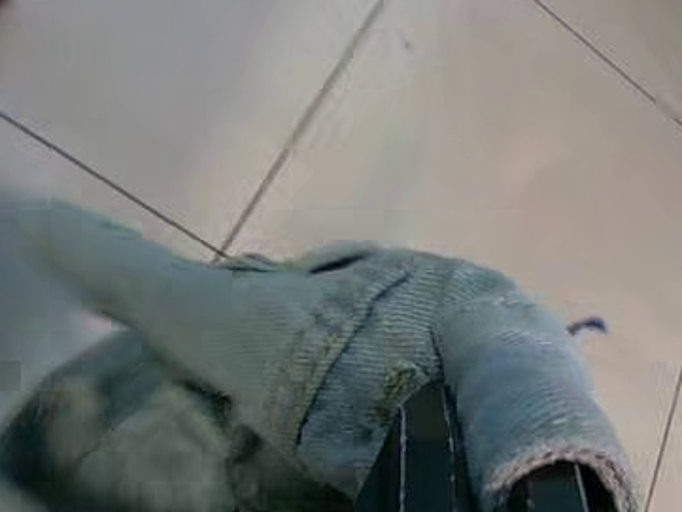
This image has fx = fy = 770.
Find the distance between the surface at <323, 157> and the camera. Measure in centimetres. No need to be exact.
It's about 88 cm away.

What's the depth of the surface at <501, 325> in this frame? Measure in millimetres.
108 mm, roughly.

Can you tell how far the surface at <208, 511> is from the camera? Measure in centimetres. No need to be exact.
I'd say 15 cm.

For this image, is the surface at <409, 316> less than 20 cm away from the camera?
yes

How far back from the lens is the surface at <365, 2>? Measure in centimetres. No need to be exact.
About 97 cm.

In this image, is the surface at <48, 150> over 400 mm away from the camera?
yes

